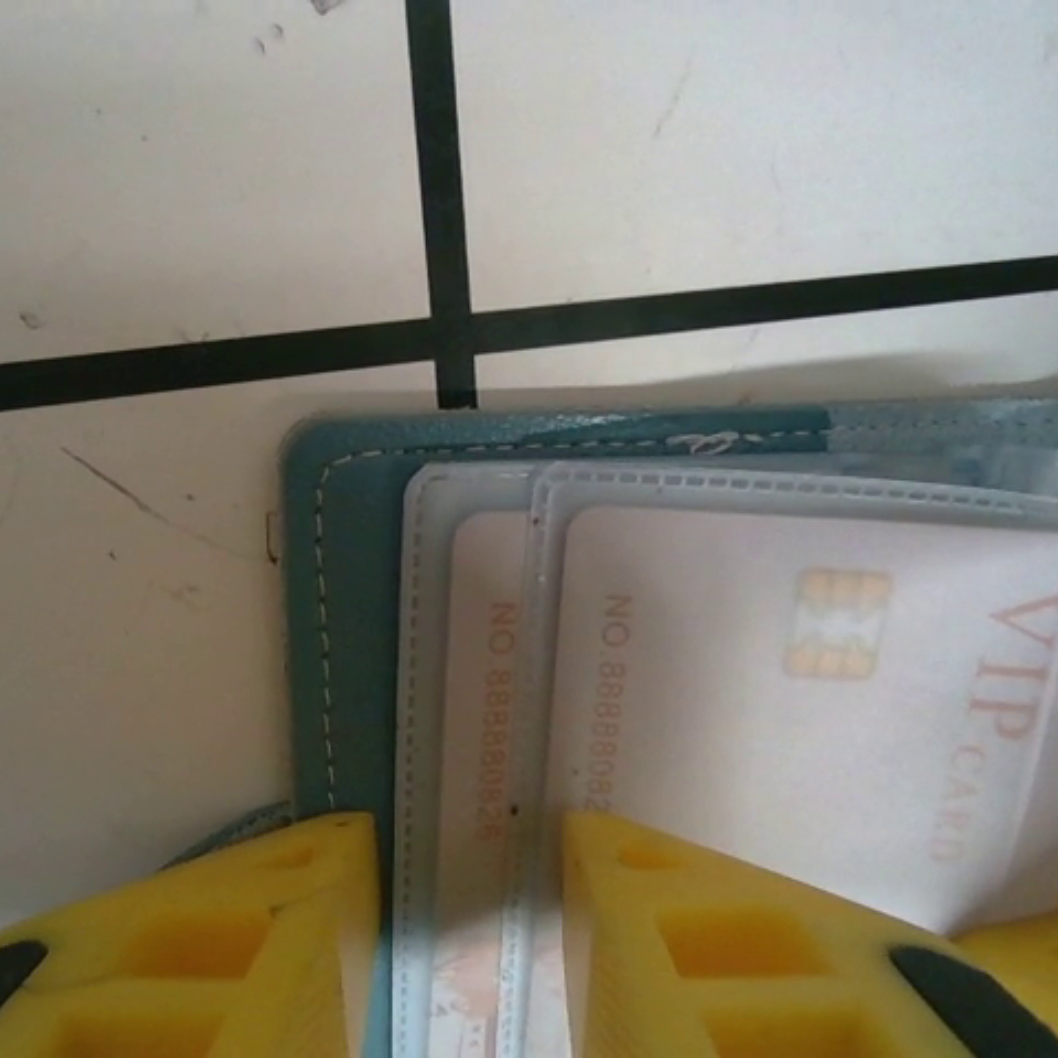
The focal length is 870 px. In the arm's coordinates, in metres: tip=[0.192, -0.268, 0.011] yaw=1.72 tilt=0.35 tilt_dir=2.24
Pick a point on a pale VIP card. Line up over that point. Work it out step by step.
Pale VIP card: at (860, 706)
Where the gripper would land: (465, 851)
Offset right in the image ≈ 0.038 m
Offset up in the image ≈ 0.018 m
Image right, in the arm's axes = (cos(yaw), sin(yaw)) = (cos(1.72), sin(1.72)) = (-0.149, 0.989)
Image up, in the arm's axes = (-sin(yaw), cos(yaw)) = (-0.989, -0.149)
Move = offset right · image right + offset up · image up = 0.038 · (-0.149, 0.989) + 0.018 · (-0.989, -0.149) = (-0.023, 0.035) m
Goal = tip + move = (0.192, -0.268) + (-0.023, 0.035) = (0.169, -0.233) m
Distance to move = √((-0.023)² + 0.035²) = 0.042 m
Lined up before the move (within 0.02 m)? 0.042 ≥ 0.02, so no
